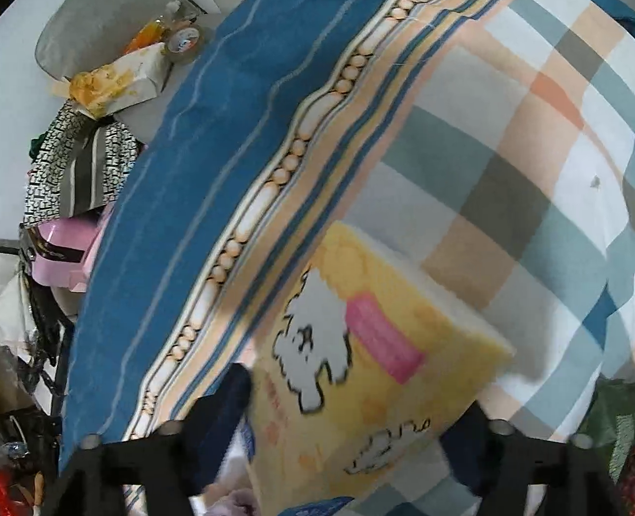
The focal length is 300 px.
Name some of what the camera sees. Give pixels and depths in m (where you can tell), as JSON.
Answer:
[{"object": "checked bedspread", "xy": [552, 159], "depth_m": 0.088}, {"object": "yellow tissue pack", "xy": [361, 375], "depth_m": 0.066}, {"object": "grey chair", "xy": [97, 57]}]

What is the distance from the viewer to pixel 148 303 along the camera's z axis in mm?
143

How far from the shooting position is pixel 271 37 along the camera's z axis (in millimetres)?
132

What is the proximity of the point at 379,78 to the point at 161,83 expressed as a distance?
0.66 m

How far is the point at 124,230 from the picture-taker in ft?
0.52

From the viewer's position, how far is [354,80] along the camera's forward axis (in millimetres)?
113

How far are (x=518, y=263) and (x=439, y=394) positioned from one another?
0.201 feet

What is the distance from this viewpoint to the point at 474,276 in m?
0.10

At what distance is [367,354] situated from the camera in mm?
67

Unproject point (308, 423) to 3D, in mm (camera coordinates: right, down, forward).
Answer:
(-3, 46, 75)

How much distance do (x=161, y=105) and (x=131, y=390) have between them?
0.64 m

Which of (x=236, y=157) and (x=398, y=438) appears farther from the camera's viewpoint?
(x=236, y=157)

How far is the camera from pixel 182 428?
0.235 feet

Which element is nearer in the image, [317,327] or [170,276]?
[317,327]

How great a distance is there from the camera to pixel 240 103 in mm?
134

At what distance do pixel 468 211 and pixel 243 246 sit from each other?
3.58 inches

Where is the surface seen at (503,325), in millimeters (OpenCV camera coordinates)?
(68, 24, 94)

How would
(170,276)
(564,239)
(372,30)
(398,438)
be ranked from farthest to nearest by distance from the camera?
1. (170,276)
2. (372,30)
3. (564,239)
4. (398,438)
